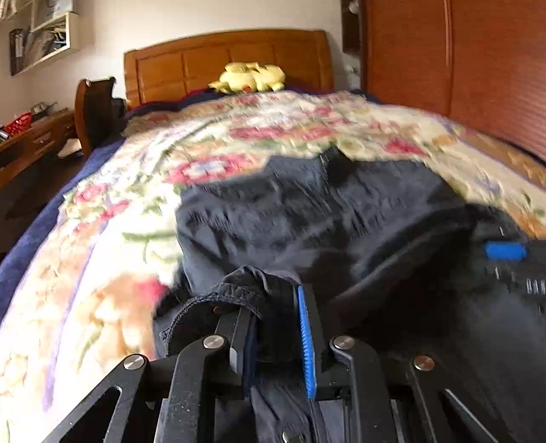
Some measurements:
- range offset the point at (280, 84) behind the point at (410, 33): 449 millimeters.
- range offset the point at (429, 163) behind the point at (144, 363): 478 millimeters.
- range offset the point at (162, 47) behind the point at (99, 228): 913 millimeters.
